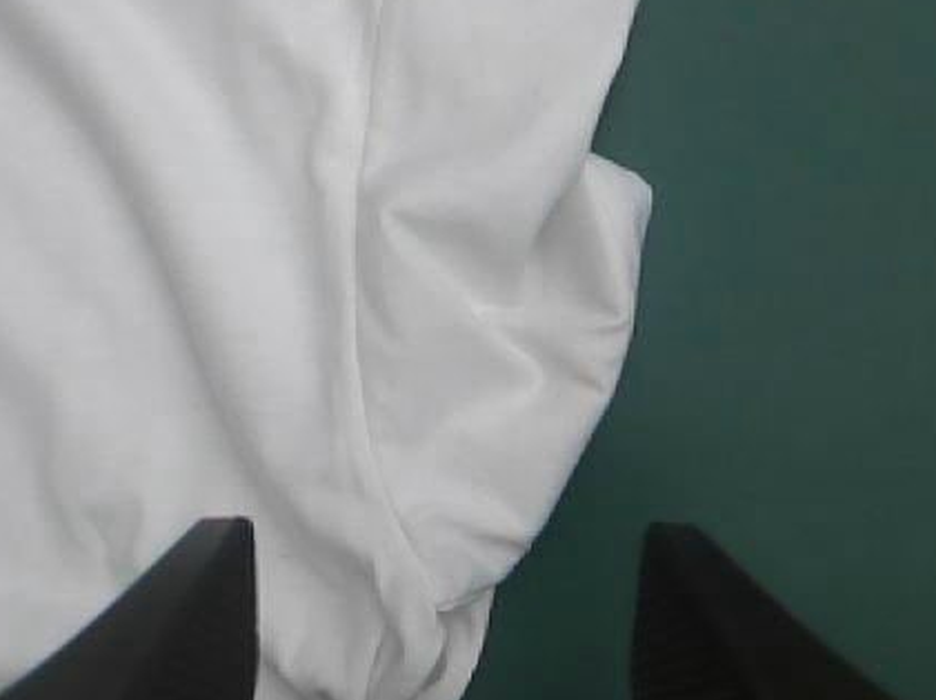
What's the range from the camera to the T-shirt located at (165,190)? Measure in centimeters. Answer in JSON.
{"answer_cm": 31.6}
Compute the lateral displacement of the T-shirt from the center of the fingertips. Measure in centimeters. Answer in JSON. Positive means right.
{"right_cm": -7.9}
